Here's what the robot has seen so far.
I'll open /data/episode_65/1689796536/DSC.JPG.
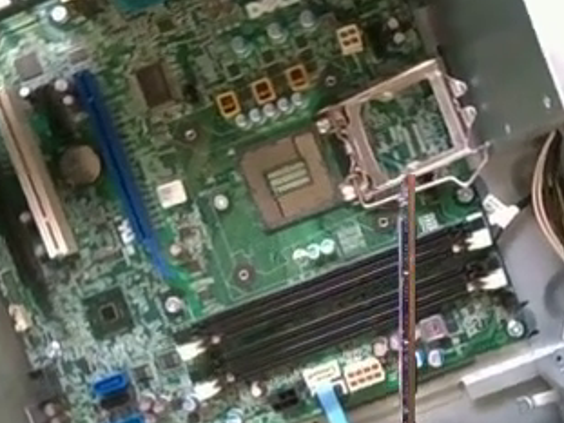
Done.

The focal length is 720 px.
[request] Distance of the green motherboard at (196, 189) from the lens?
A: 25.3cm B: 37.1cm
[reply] B
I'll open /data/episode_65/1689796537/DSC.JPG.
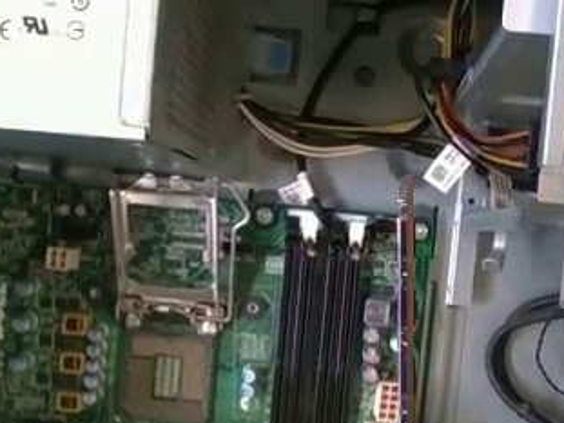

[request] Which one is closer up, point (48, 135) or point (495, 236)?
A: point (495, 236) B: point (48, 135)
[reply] B
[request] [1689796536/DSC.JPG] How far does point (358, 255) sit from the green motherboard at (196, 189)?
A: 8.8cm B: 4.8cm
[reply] A
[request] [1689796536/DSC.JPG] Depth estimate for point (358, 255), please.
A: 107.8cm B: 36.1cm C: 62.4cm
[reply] B
